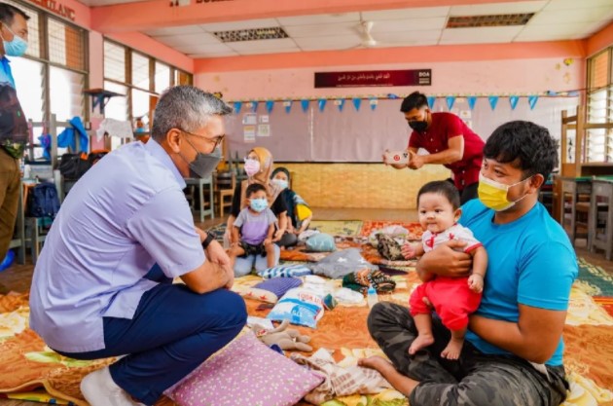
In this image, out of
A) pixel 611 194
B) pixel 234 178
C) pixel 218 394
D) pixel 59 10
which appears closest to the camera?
pixel 218 394

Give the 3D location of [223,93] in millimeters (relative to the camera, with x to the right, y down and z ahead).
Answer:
(-1777, -2328, 9812)

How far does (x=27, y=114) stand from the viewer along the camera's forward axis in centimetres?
588

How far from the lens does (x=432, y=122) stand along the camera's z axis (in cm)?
377

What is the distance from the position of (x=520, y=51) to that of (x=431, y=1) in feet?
11.9

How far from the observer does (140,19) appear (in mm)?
6711

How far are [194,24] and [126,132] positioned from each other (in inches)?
91.8

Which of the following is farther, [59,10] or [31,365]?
[59,10]

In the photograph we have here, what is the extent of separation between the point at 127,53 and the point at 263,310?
21.1 ft

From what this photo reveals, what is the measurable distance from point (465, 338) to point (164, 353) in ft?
3.42

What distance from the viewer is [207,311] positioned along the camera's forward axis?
5.28ft

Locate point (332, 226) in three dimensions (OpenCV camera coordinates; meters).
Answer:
(0.37, 0.34, 6.66)

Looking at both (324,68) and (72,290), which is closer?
(72,290)

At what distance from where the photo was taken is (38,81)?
19.8ft

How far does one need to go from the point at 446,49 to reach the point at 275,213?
613 cm

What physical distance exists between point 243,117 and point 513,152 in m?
8.72

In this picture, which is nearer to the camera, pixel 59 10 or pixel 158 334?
pixel 158 334

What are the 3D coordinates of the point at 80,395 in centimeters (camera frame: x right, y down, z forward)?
(-87, 74, 177)

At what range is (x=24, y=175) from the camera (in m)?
5.08

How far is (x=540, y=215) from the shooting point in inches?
55.9

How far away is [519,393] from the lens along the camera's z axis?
134 centimetres

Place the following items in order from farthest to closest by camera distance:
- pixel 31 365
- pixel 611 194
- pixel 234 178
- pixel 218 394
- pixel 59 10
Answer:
pixel 234 178 > pixel 59 10 > pixel 611 194 > pixel 31 365 > pixel 218 394

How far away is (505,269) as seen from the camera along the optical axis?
1.42 m
